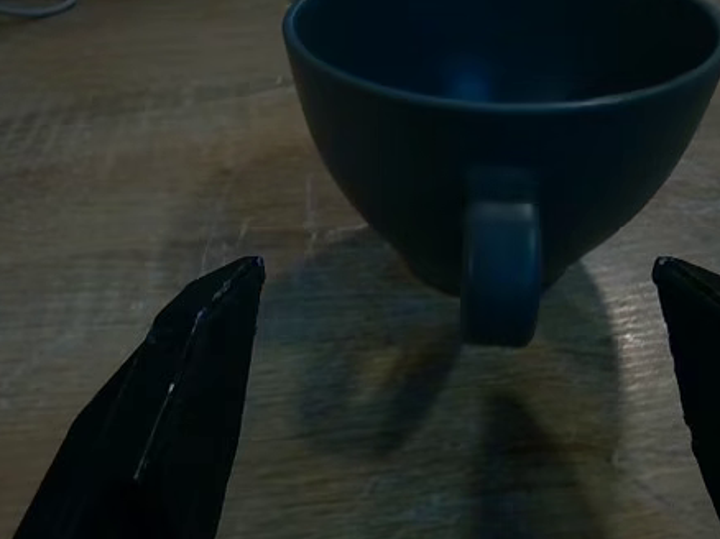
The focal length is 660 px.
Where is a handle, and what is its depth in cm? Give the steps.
Pixel: (502, 229)
Opposite edges: (497, 344), (506, 201)
Span in pixels = sqrt((506 - 497)^2 + (344 - 201)^2) = 143 px
Physical span ≈ 2.3 cm
Distance = focal length * physical span / span in pixels = 660 * 2.3 / 143 = 10.6 cm
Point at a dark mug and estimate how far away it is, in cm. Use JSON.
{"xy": [498, 138], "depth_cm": 11.1}
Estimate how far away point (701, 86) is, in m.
0.123
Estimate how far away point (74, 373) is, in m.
0.156
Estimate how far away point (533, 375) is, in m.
0.151
